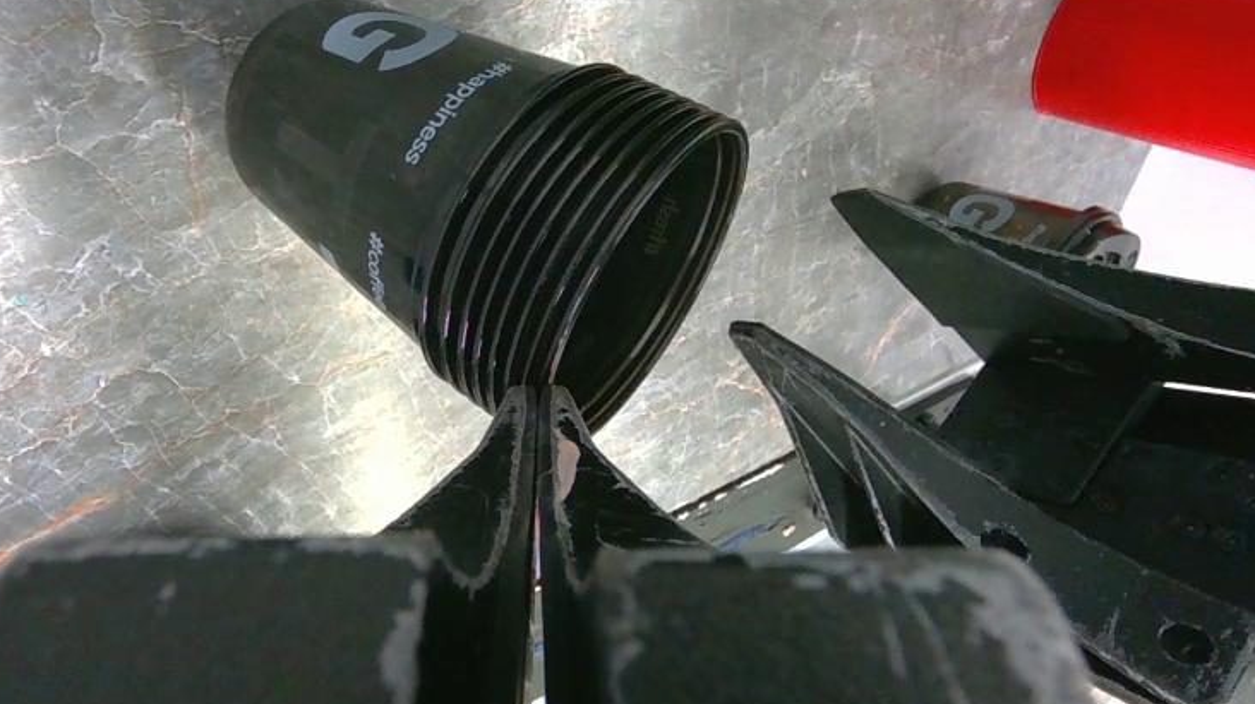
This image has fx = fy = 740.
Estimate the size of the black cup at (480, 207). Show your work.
True span ≈ 14.5 cm
Opposite edges: (228, 96), (693, 301)
Span in pixels = √((693 − 228)² + (301 − 96)²) = 508 px
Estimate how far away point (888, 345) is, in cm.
54.0
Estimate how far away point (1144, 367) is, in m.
0.180
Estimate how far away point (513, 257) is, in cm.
14.2
